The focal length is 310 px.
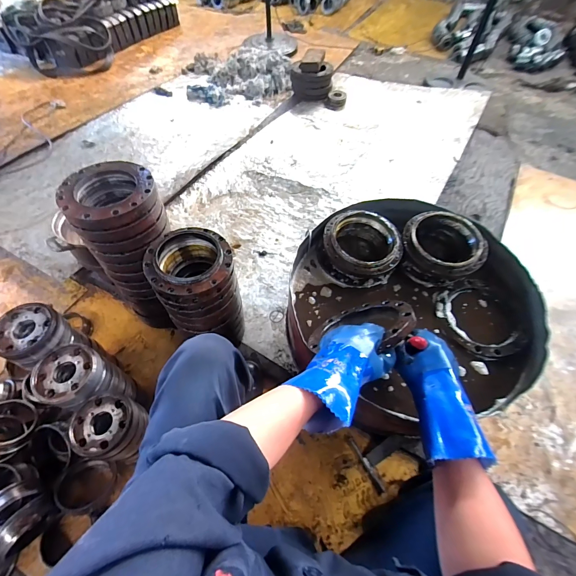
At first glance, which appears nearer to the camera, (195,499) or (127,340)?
(195,499)

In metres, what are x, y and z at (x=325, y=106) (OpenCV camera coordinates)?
(0.219, -1.061, 1.805)

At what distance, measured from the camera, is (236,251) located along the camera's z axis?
1.208 m

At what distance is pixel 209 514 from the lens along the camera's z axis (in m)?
0.238

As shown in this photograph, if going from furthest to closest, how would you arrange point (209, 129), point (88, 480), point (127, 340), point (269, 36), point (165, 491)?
1. point (269, 36)
2. point (209, 129)
3. point (127, 340)
4. point (88, 480)
5. point (165, 491)

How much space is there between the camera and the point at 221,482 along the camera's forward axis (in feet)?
0.901

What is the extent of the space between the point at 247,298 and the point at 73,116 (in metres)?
1.565

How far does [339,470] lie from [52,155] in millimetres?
1853

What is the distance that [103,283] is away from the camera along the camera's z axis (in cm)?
110.5

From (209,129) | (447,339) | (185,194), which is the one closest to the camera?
(447,339)

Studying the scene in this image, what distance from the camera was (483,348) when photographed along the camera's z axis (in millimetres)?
653

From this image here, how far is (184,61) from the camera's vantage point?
2109mm

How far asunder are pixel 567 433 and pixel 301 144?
1554 mm

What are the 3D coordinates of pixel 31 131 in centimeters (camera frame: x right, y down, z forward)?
(-132.1, -80.5, 159.0)

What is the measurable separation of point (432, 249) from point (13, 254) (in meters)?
1.449

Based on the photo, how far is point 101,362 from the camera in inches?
26.72

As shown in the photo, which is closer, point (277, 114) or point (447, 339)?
point (447, 339)

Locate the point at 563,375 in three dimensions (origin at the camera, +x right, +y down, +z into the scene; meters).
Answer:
(0.807, 0.255, 0.902)

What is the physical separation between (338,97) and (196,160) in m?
0.971

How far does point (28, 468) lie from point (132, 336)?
407 mm

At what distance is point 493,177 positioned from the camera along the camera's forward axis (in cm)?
158.4

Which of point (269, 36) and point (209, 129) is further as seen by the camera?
point (269, 36)

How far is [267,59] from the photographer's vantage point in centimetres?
190.4
